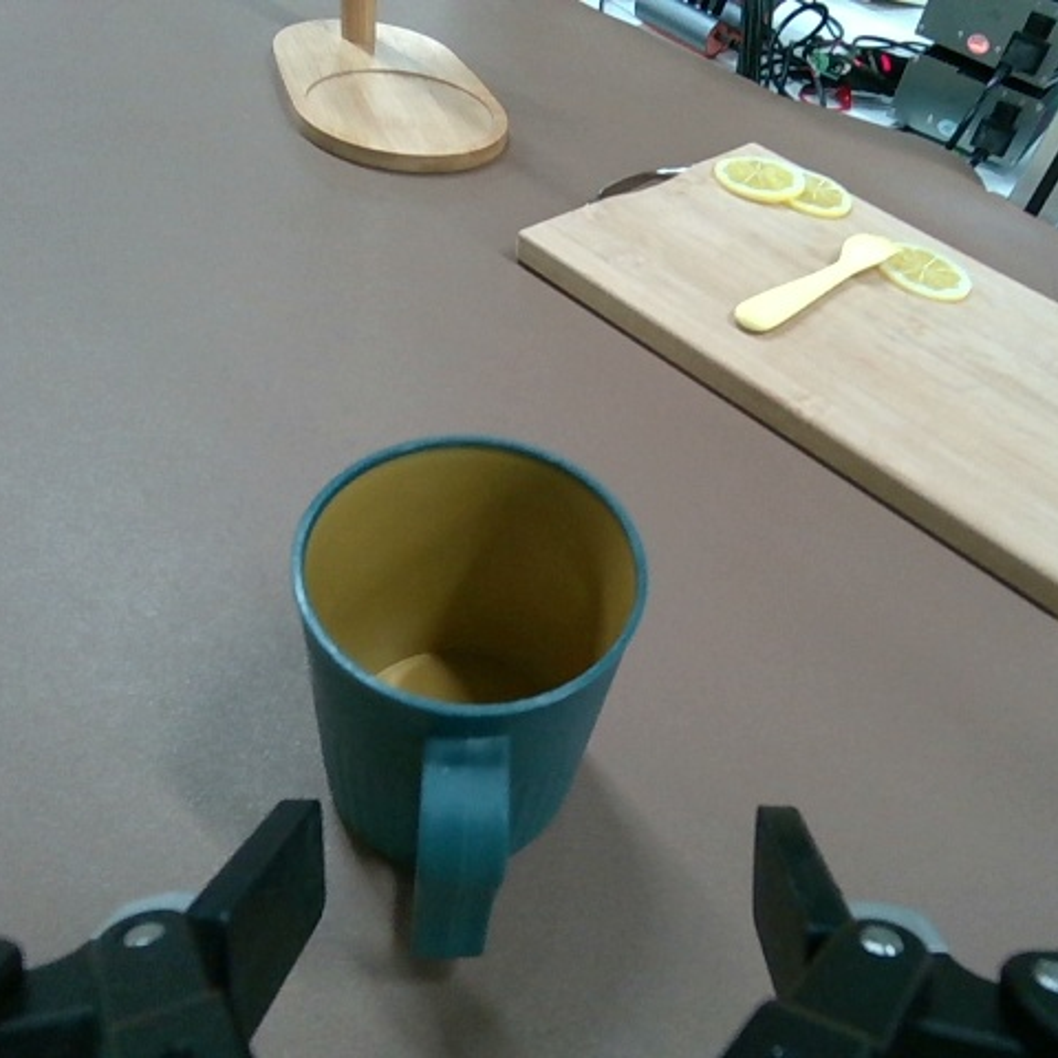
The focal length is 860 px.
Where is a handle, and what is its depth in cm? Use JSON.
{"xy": [461, 858], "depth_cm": 17.1}
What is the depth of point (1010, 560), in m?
0.361
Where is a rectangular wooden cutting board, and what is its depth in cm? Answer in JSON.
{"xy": [1010, 424], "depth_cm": 42.0}
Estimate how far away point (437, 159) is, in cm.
51.6
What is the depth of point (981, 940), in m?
0.258
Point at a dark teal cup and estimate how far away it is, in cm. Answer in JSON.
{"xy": [470, 578], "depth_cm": 26.4}
